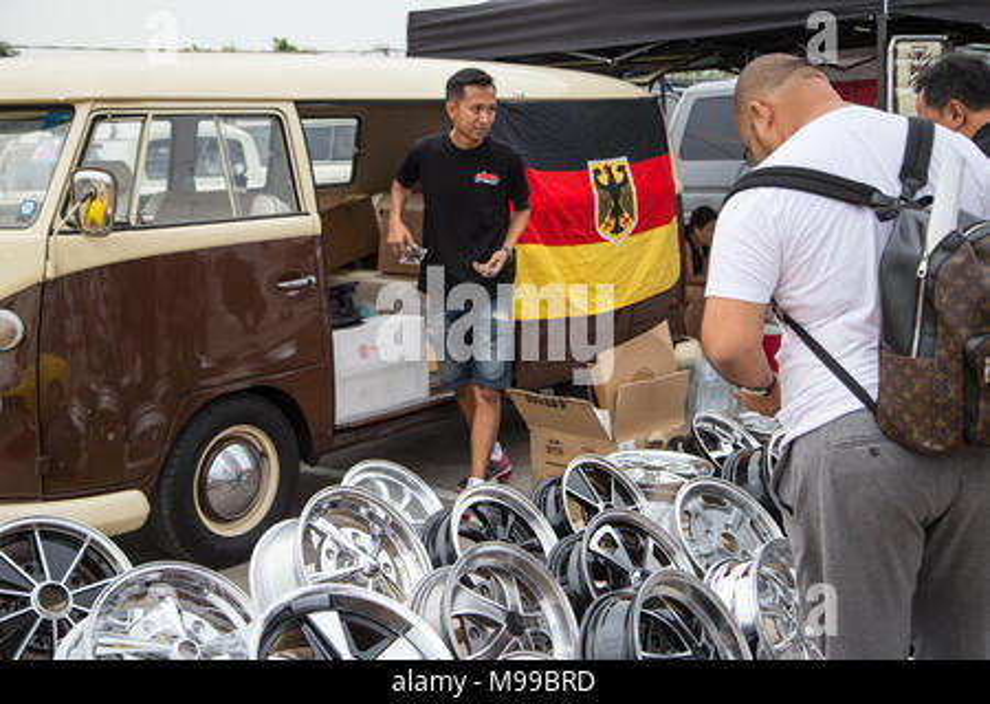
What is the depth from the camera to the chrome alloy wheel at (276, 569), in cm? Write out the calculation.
Edges: (296, 518), (259, 608)
Physical size across the view ≈ 29.6 cm
Apparent size = √((296 − 259)² + (608 − 518)²) = 97 px
Focal length ≈ 1060 px
Depth = focal length × physical size ÷ apparent size = 1060 × 29.6 ÷ 97 = 323.5 cm
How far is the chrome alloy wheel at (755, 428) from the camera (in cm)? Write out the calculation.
Edges: (743, 411), (773, 436)
Physical size across the view ≈ 20.4 cm
Apparent size = √((773 − 743)² + (436 − 411)²) = 39 px
Depth = focal length × physical size ÷ apparent size = 1060 × 20.4 ÷ 39 = 554.5 cm
